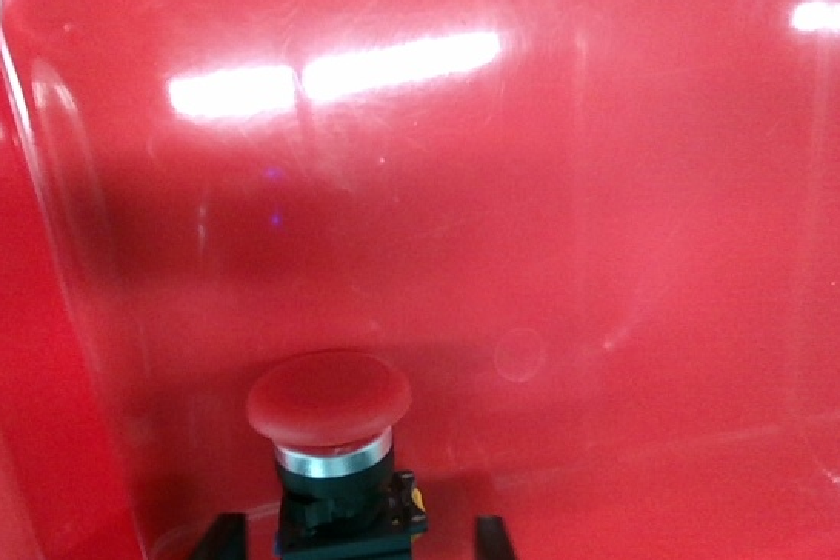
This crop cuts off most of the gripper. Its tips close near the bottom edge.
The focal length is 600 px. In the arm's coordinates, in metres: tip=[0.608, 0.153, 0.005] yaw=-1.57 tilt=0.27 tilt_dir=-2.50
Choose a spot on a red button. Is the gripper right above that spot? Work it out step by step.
Red button: pixel (346, 514)
Going straight down, the gripper lands at: (359, 542)
Offset right in the image ≈ -0.004 m
Offset up in the image ≈ 0.024 m
Image right, in the arm's axes = (cos(yaw), sin(yaw)) = (cos(-1.57), sin(-1.57)) = (0.001, -1.000)
Image up, in the arm's axes = (-sin(yaw), cos(yaw)) = (1.000, 0.001)
Move = offset right × image right + offset up × image up = -0.004 × (0.001, -1.000) + 0.024 × (1.000, 0.001) = (0.024, 0.004) m
Target = tip + move = (0.608, 0.153) + (0.024, 0.004) = (0.632, 0.157) m
Distance to move = √(0.024² + 0.004²) = 0.024 m
Lined up (within 0.02 m)? 0.024 ≥ 0.02, so no
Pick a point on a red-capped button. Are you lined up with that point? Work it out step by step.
Red-capped button: pixel (337, 466)
Going straight down, the gripper lands at: (359, 542)
Offset right in the image ≈ -0.006 m
Offset up in the image ≈ 0.038 m
Image right, in the arm's axes = (cos(yaw), sin(yaw)) = (cos(-1.57), sin(-1.57)) = (0.001, -1.000)
Image up, in the arm's axes = (-sin(yaw), cos(yaw)) = (1.000, 0.001)
Move = offset right × image right + offset up × image up = -0.006 × (0.001, -1.000) + 0.038 × (1.000, 0.001) = (0.038, 0.006) m
Target = tip + move = (0.608, 0.153) + (0.038, 0.006) = (0.646, 0.159) m
Distance to move = √(0.038² + 0.006²) = 0.038 m
Lined up (within 0.02 m)? 0.038 ≥ 0.02, so no
